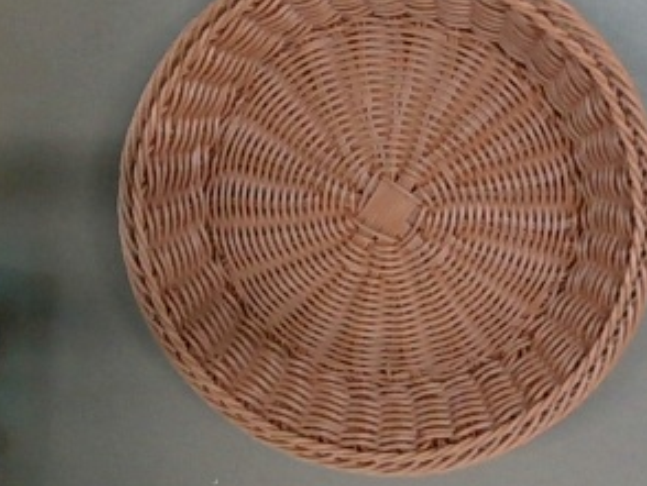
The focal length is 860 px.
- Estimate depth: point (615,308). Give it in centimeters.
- About 45.4 cm.
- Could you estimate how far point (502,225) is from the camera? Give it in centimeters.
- About 49.1 cm.
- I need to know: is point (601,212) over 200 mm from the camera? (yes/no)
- Yes
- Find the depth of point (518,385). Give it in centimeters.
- It's about 48.9 cm away.
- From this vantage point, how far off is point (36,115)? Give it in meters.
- 0.533 m.
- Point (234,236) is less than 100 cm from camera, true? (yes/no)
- Yes
